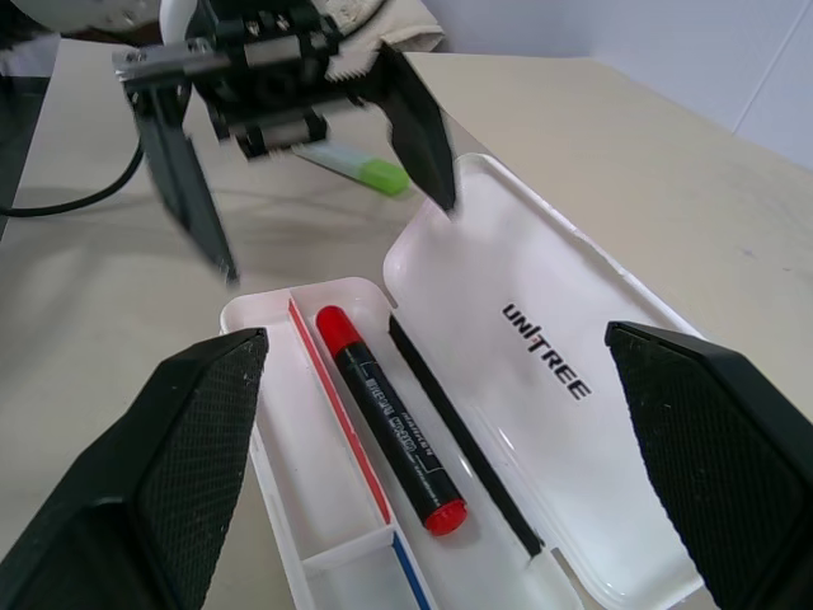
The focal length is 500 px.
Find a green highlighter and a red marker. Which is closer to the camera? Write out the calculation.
Green highlighter: at (348, 162), depth ≈ 39.8 cm
Red marker: at (433, 494), depth ≈ 17.7 cm
Depths: 17.7 < 39.8
Answer: red marker
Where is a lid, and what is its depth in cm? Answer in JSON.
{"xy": [506, 295], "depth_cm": 20.9}
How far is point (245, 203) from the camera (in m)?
0.347
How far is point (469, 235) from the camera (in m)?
0.224
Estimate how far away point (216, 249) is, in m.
0.155
